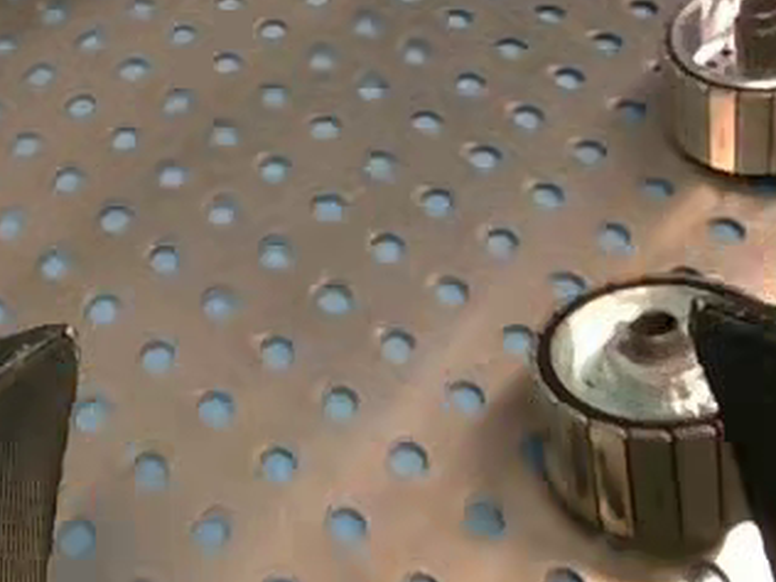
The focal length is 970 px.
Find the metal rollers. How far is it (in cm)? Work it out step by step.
Location: (644, 403)
Edges: (621, 284), (648, 550)
Apparent size = √((648 − 621)² + (550 − 284)²) = 267 px
Actual size ≈ 4.4 cm
Distance = focal length × actual size / apparent size = 970 × 4.4 / 267 = 16.0 cm
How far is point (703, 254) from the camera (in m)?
0.194
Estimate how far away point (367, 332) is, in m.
0.190
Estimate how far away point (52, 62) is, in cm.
24.4
